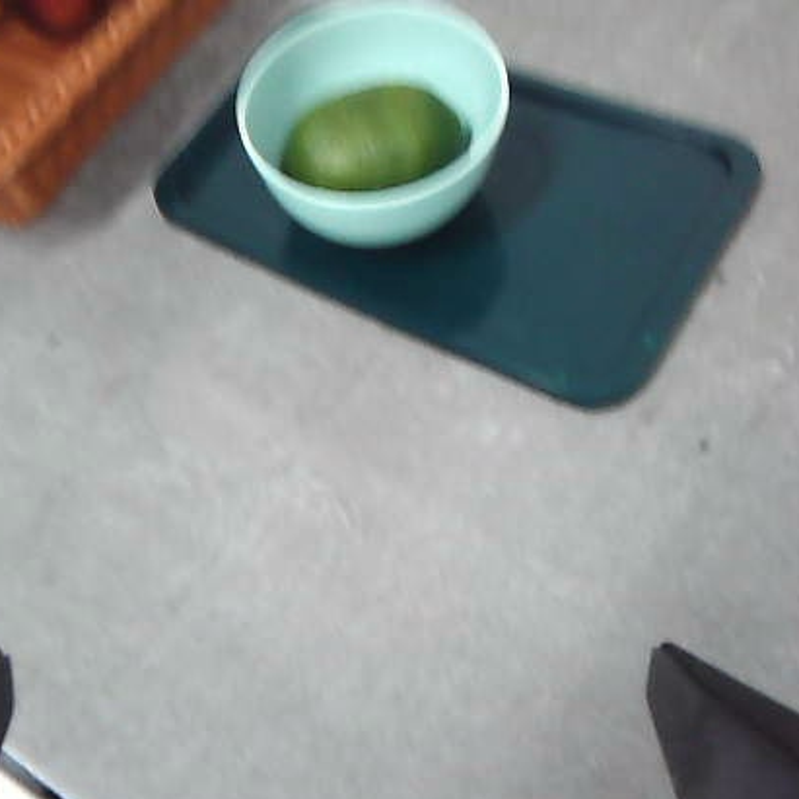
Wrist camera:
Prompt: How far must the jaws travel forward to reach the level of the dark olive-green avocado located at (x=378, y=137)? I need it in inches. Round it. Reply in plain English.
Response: Along the gripper's pointing direction, the dark olive-green avocado located at (x=378, y=137) lies ahead of the fingertips by 12in.

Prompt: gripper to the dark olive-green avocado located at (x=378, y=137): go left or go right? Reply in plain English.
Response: In this image, the dark olive-green avocado located at (x=378, y=137) sits on the gripper's right.

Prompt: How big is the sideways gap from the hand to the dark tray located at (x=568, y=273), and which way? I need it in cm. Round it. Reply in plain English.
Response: The TCP must translate sideways to align with the dark tray located at (x=568, y=273), by 11cm to the right.

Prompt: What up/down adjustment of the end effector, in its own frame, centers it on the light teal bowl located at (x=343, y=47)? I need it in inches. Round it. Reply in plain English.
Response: The gripper's vertical error to the light teal bowl located at (x=343, y=47), expressed in its own frame, is 4in up.

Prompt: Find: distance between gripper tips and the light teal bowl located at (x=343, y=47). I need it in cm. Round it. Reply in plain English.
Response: The Euclidean distance from the gripper fingertips to the light teal bowl located at (x=343, y=47) is 37cm.

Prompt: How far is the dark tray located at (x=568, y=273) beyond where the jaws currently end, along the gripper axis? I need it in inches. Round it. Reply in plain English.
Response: Along the gripper's pointing direction, the dark tray located at (x=568, y=273) lies ahead of the fingertips by 12in.

